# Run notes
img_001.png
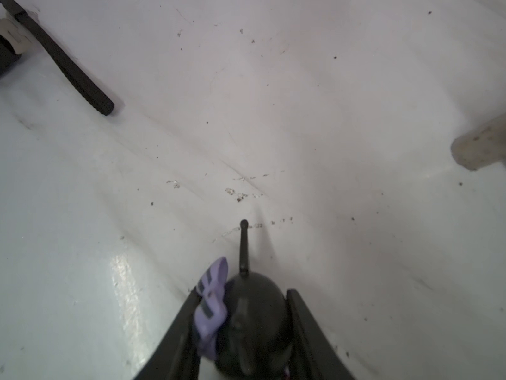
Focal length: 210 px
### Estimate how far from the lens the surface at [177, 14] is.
163 mm

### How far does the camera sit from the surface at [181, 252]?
118 mm

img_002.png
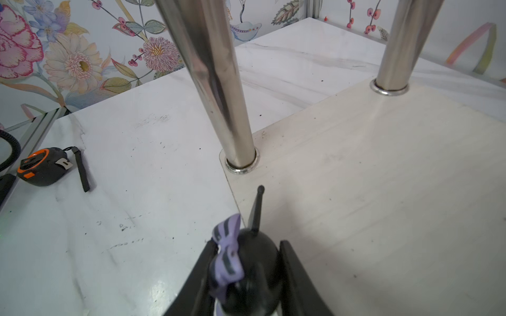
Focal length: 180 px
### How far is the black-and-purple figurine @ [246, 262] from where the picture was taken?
73 mm

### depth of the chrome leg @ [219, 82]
95 mm

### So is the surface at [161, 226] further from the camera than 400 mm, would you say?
No

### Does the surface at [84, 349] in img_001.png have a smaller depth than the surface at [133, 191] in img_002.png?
Yes

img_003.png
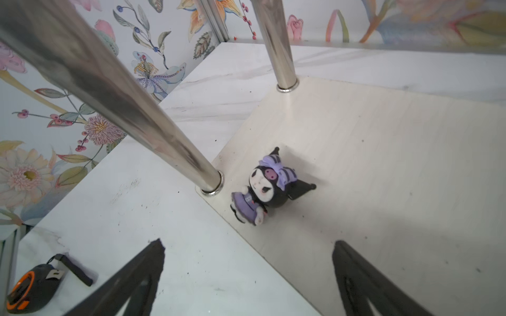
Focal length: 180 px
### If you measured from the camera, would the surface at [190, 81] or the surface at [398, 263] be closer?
The surface at [398, 263]

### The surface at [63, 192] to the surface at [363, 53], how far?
766 mm

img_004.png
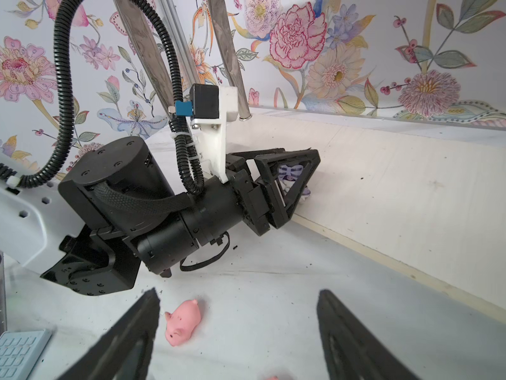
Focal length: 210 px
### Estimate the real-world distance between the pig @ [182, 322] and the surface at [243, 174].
183 mm

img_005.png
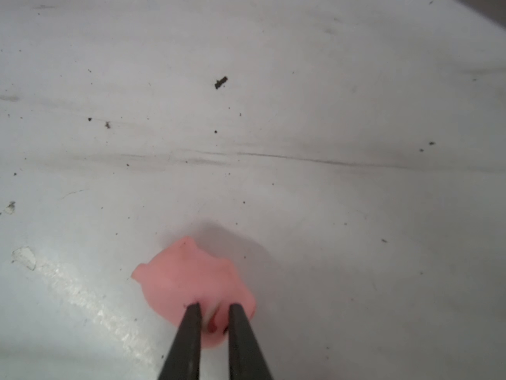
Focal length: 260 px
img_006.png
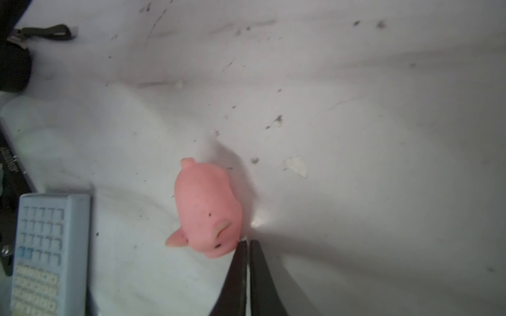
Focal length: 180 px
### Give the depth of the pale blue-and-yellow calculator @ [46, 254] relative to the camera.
139 mm

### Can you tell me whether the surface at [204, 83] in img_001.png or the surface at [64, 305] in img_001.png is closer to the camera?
The surface at [64, 305] in img_001.png

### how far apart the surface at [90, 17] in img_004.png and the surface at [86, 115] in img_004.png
255 mm

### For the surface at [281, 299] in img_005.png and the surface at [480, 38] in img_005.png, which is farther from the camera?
The surface at [480, 38] in img_005.png

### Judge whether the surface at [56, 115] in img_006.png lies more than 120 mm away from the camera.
Yes

